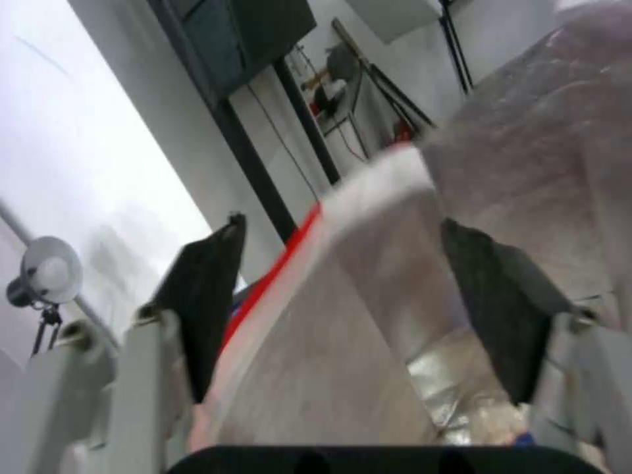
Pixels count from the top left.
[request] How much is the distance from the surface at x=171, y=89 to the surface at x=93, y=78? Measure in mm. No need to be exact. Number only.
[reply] 160
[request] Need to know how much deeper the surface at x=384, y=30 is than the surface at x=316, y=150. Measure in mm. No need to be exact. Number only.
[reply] 338
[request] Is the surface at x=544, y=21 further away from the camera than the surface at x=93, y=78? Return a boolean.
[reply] true
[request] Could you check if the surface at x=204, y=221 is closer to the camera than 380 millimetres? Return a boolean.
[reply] false
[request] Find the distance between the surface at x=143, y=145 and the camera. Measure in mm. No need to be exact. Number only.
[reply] 728
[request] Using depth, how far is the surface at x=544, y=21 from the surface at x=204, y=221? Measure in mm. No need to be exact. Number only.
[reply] 2911
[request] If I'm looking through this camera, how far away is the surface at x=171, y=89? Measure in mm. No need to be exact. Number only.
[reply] 789
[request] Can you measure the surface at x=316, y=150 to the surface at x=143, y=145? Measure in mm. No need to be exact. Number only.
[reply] 770
